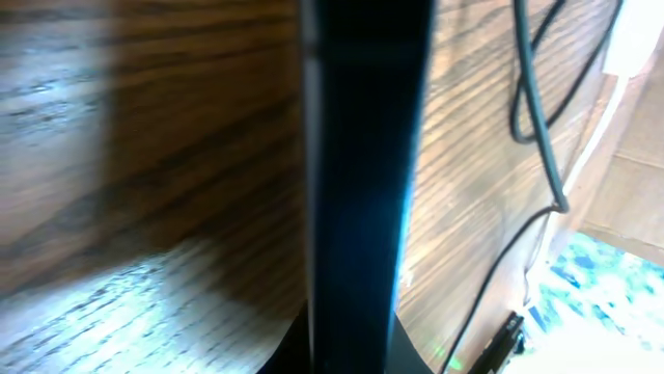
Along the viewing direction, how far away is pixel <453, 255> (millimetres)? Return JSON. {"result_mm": 241}
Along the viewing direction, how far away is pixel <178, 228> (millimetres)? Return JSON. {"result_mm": 85}
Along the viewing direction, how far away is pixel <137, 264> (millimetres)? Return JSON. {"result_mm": 81}
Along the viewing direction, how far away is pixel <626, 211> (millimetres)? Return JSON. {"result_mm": 746}
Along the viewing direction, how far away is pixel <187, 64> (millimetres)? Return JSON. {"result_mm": 72}
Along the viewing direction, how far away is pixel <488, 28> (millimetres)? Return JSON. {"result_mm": 153}
